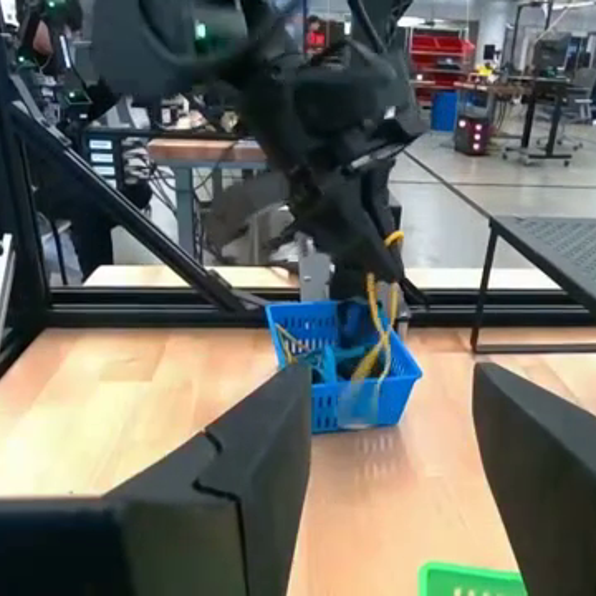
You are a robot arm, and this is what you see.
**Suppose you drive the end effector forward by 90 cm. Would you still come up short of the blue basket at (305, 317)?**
No

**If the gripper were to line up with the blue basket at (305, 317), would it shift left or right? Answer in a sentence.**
Aligning the TCP with the blue basket at (305, 317) requires a shift to the left.

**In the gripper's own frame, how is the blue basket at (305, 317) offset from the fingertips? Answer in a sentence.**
The fingertips will meet the blue basket at (305, 317) after a gripper-frame move of 5.6 cm to the left, 16.0 cm down and 41.4 cm forward.

